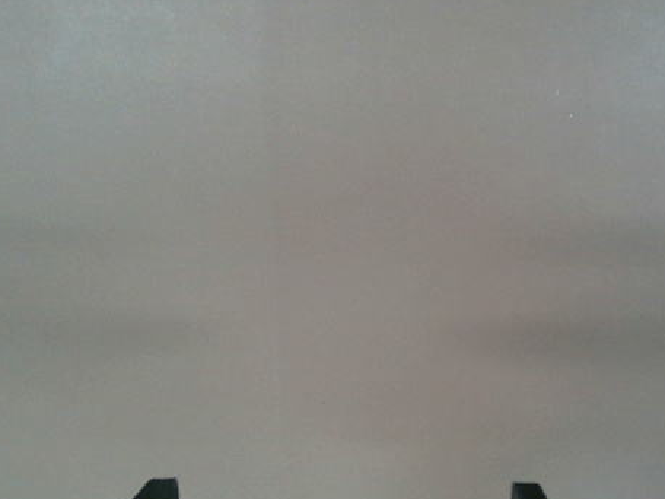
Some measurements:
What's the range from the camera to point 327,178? 51.6 cm from the camera.
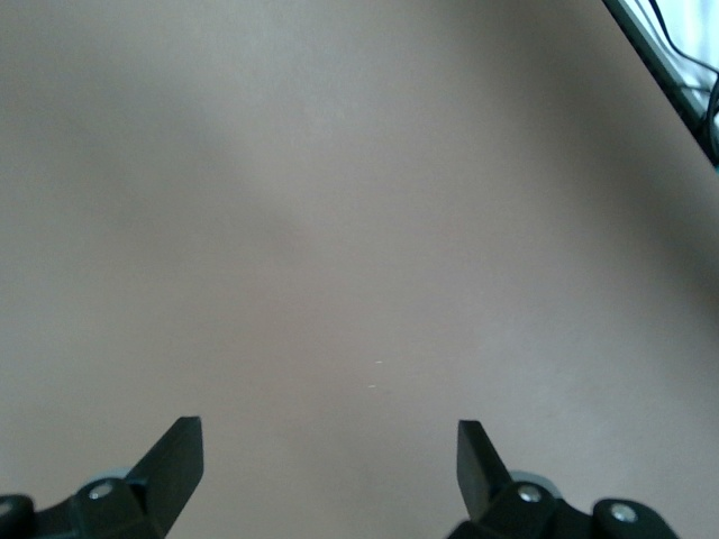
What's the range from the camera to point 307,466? 40.5 cm from the camera.
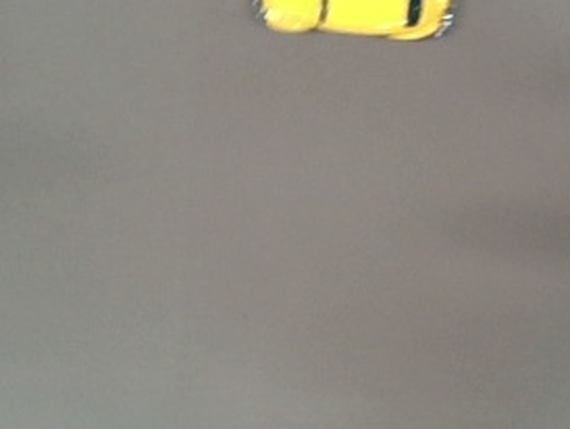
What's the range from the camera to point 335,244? 53.0 cm from the camera.
